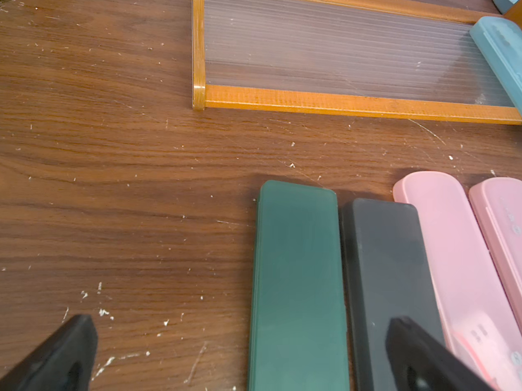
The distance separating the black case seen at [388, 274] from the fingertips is 183 millimetres.
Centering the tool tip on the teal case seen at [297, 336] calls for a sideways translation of 34 millimetres right.
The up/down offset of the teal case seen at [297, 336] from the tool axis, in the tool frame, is 105 millimetres down.
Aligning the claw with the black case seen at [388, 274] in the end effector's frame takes 116 millimetres right and 94 millimetres down.
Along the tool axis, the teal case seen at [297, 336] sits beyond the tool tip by 63 millimetres.
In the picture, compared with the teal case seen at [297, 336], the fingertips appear higher.
